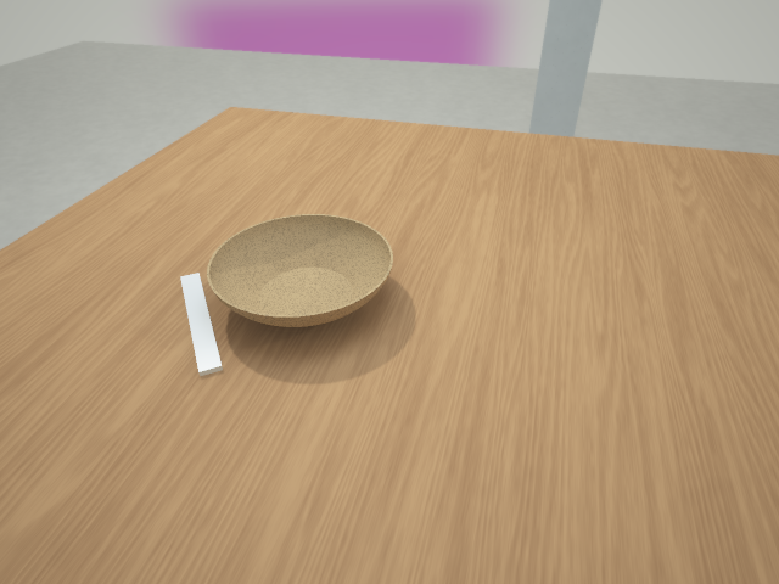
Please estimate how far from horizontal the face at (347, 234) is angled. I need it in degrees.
54 deg
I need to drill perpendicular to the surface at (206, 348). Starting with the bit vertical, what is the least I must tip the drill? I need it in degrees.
0 deg
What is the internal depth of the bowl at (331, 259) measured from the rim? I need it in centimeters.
4.0 centimetres
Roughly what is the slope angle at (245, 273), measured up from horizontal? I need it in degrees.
40 deg
